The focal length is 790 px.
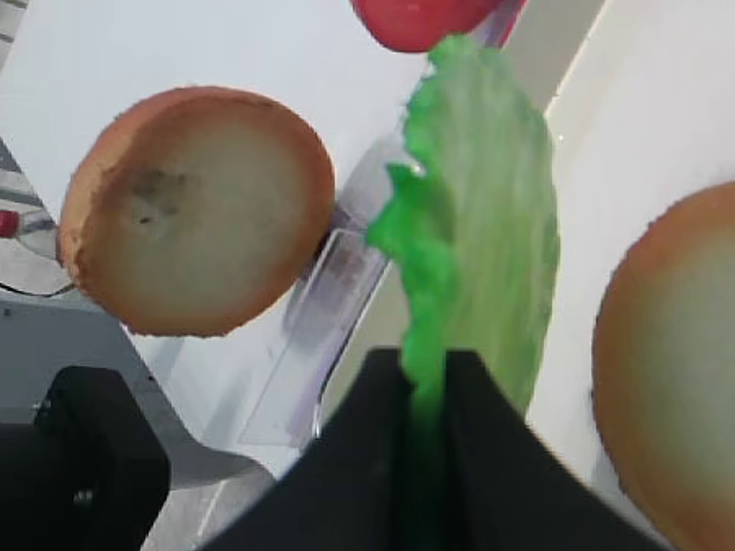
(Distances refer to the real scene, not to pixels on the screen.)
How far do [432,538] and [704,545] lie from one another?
107mm

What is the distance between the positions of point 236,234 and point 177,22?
20.7 centimetres

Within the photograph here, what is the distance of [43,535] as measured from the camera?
37.7 cm

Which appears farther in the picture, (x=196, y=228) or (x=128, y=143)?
(x=196, y=228)

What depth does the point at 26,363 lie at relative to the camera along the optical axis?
864 millimetres

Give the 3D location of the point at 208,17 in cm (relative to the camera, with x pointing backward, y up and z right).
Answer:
(-41.6, 13.4, -8.2)

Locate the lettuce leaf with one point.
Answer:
(472, 239)

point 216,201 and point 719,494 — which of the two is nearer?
point 719,494

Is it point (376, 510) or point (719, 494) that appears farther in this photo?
point (719, 494)

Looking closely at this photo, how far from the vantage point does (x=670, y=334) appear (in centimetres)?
19.5

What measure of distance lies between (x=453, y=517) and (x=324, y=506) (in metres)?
0.023

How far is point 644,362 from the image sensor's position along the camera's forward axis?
0.199m

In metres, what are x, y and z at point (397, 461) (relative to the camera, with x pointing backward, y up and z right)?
(-0.092, -0.021, 0.004)

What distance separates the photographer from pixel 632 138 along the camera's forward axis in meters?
0.231

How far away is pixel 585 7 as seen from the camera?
0.243m

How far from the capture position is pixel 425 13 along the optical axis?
9.60 inches

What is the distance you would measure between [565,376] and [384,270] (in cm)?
6.8

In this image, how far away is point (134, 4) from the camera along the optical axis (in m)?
0.475
